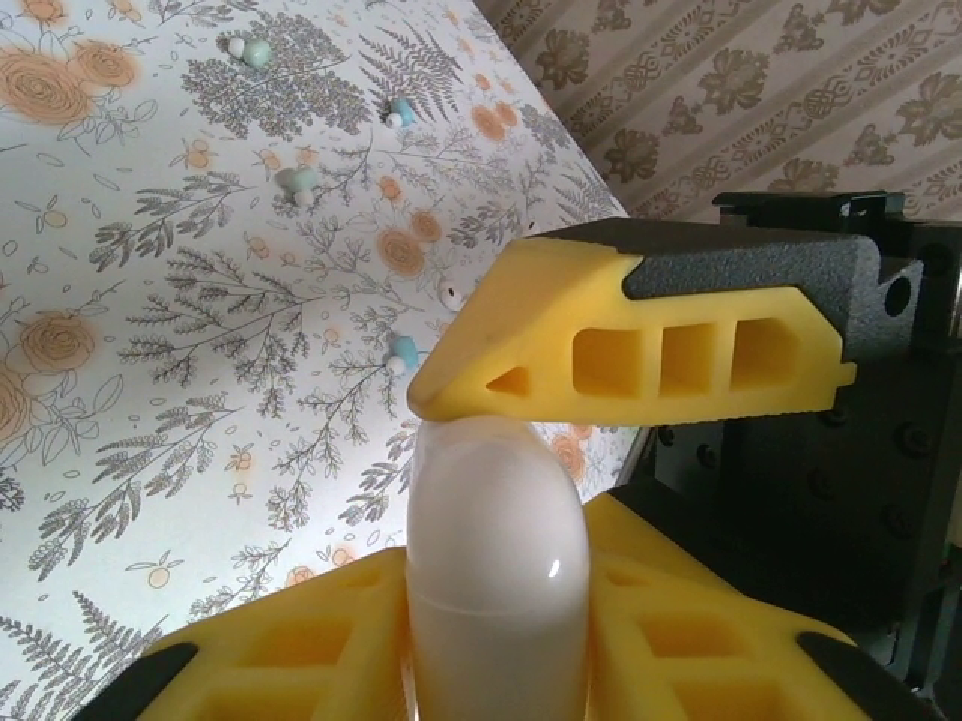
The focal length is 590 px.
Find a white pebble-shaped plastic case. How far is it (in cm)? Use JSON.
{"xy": [496, 579], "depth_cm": 6.4}
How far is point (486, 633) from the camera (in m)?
0.065
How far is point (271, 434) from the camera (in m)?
0.313
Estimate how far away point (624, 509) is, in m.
0.149
